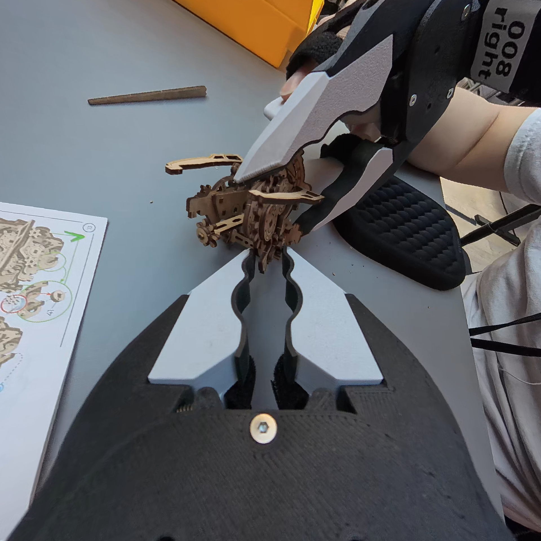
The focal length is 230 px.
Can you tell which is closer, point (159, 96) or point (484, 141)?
point (159, 96)

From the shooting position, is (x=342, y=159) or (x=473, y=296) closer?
(x=342, y=159)

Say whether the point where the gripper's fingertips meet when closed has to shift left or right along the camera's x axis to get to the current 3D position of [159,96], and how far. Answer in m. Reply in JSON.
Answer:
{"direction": "left", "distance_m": 0.098}

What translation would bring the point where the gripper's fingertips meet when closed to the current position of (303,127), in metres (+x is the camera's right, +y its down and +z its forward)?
(0.017, -0.057, -0.039)

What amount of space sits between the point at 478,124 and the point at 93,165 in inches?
17.16

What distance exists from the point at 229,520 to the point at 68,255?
15.7cm

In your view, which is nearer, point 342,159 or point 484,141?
point 342,159

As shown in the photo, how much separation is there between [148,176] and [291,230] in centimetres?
11.9

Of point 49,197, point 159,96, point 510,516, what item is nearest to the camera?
point 49,197

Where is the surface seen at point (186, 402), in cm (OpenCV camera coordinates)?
(-2.3, 3.6, 6.2)

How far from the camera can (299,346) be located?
0.073 m

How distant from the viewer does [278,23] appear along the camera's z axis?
262mm

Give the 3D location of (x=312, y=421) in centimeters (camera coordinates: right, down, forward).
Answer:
(1.0, 3.4, 5.1)

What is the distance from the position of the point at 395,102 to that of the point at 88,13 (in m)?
0.293

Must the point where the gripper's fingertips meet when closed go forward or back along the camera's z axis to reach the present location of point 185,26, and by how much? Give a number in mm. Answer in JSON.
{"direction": "forward", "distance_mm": 111}

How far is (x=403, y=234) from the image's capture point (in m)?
0.239

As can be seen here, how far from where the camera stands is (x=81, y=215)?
14.5 centimetres

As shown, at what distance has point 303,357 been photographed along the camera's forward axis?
7.0cm

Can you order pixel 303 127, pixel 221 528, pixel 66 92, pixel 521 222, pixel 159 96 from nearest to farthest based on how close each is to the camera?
pixel 221 528, pixel 303 127, pixel 66 92, pixel 159 96, pixel 521 222

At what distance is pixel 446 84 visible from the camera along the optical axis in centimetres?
14.7

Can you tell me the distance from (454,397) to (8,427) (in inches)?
12.00

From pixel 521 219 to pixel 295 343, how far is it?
2.981 ft

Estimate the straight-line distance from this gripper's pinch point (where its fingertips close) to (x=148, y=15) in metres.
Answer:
0.306

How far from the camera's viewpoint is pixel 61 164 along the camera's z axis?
0.153m

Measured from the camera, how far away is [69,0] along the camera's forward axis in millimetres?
210

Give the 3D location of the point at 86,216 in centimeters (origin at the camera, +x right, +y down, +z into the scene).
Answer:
(-11.8, -3.5, 14.6)

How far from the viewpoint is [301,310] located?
8.6cm
